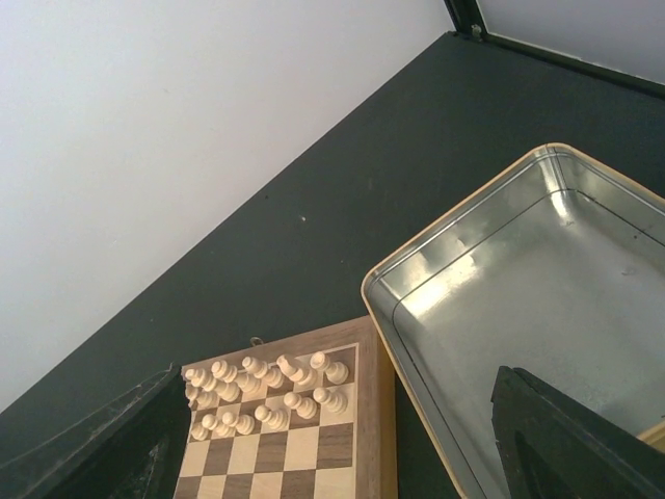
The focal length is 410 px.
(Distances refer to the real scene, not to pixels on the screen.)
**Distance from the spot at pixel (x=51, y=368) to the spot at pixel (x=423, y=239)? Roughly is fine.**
Approx. 31 in

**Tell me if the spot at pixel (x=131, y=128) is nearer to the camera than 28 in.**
Yes

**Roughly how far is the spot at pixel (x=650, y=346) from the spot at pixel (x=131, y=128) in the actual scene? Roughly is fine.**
Approx. 24 in

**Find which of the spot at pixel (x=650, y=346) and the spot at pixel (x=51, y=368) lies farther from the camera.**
The spot at pixel (x=51, y=368)

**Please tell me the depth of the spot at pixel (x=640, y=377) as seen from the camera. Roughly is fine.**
Approx. 9 in

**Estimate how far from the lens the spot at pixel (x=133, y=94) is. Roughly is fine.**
Approx. 21 in

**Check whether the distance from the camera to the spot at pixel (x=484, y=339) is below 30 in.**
Yes

